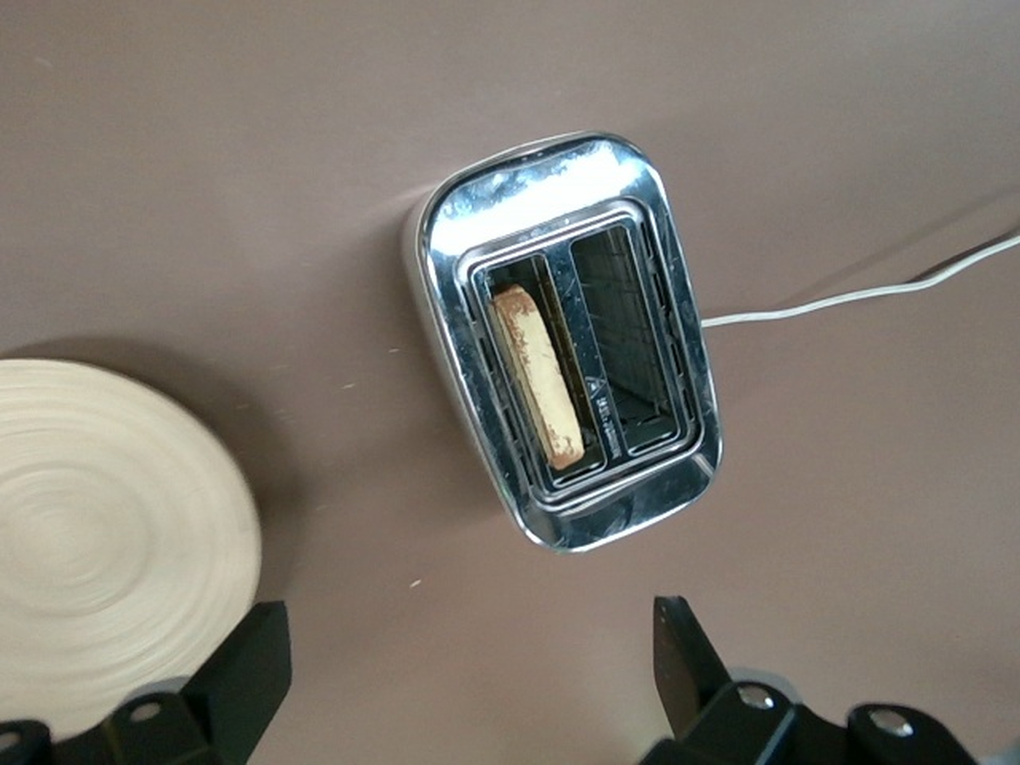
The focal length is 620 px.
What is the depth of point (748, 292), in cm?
58.1
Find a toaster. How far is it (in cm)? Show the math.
Location: (550, 286)
Edges: (508, 150), (635, 530)
Size in pixels = √((635 − 508)² + (530 − 150)²) = 401 px
Real size ≈ 24.4 cm
Depth = focal length × real size ÷ size in pixels = 620 × 24.4 ÷ 401 = 37.7 cm
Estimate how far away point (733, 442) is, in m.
0.614
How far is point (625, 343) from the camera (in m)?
0.425
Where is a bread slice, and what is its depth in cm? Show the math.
Location: (521, 330)
Edges: (507, 289), (570, 464)
Size in pixels = √((570 − 507)² + (464 − 289)²) = 186 px
Real size ≈ 11.1 cm
Depth = focal length × real size ÷ size in pixels = 620 × 11.1 ÷ 186 = 37.0 cm
